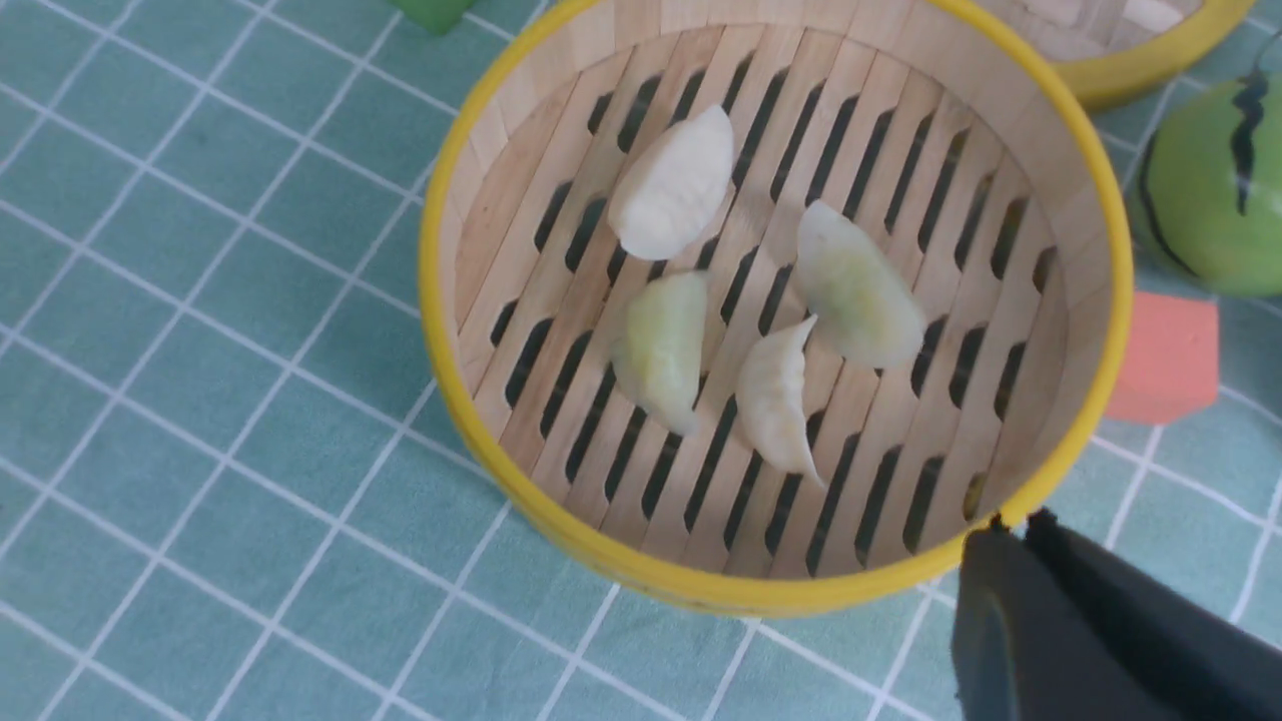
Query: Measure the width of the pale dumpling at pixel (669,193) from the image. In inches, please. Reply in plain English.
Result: The breadth of the pale dumpling at pixel (669,193) is about 1.3 in.
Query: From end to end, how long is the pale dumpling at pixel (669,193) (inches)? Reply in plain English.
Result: Physically, the pale dumpling at pixel (669,193) is about 2.2 in in length.
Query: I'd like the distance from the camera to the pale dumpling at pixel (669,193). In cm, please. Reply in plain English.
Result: The z-distance from the camera to the pale dumpling at pixel (669,193) is 30.1 cm.
